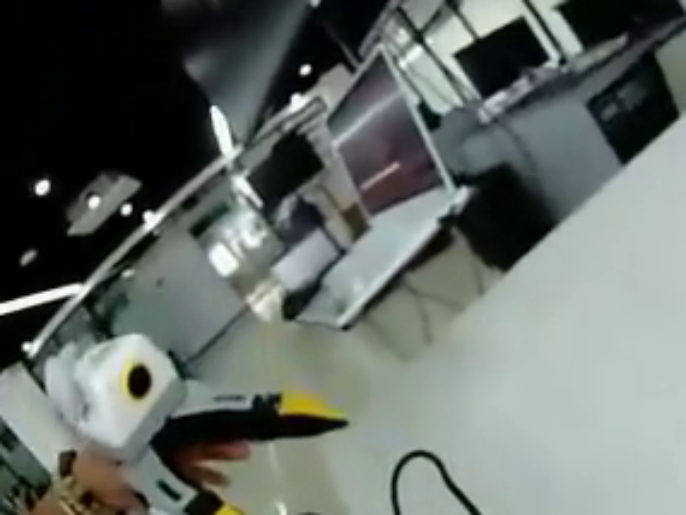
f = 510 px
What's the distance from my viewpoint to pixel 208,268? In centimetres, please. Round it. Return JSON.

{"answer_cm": 569}

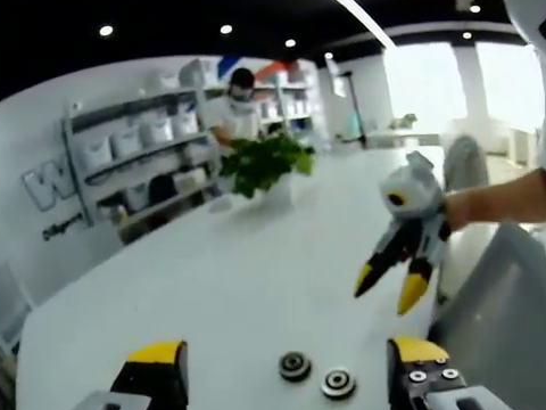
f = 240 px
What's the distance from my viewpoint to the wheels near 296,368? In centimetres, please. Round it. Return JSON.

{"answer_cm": 25}

